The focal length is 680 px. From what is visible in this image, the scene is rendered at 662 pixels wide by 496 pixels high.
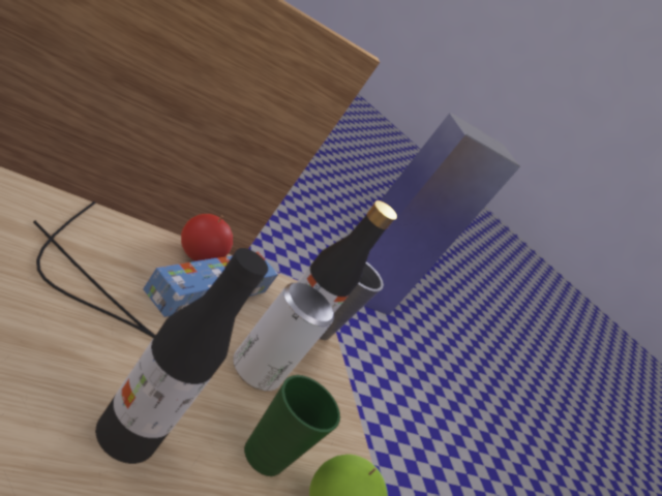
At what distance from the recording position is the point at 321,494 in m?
0.659

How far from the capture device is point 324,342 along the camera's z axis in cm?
93.6

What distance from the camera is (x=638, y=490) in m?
2.571

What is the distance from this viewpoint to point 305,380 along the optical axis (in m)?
0.698

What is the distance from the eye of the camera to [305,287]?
2.524 ft

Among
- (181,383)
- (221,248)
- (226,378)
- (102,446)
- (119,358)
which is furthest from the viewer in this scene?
(221,248)

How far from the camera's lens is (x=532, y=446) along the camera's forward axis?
2.345 meters

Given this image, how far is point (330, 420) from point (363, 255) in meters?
0.202

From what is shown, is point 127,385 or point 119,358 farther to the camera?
point 119,358

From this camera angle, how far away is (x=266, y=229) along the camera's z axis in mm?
2399

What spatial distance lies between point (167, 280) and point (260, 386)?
162mm

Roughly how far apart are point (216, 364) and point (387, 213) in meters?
0.301

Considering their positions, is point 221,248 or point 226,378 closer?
point 226,378

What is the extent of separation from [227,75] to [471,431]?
1506mm

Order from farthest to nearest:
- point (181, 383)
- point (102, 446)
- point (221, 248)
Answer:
point (221, 248)
point (102, 446)
point (181, 383)

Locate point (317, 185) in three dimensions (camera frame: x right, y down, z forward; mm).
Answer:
(-61, -274, 2962)

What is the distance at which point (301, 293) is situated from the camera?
754mm

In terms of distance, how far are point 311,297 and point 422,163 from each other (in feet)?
4.831

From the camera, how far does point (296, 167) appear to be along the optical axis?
1285 mm

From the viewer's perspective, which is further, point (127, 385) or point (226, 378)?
point (226, 378)

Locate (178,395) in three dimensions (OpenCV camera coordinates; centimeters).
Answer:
(-12.7, 12.3, 56.6)

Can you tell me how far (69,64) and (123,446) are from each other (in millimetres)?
716

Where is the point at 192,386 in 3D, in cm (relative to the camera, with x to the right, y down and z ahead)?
(-11.5, 11.6, 56.5)
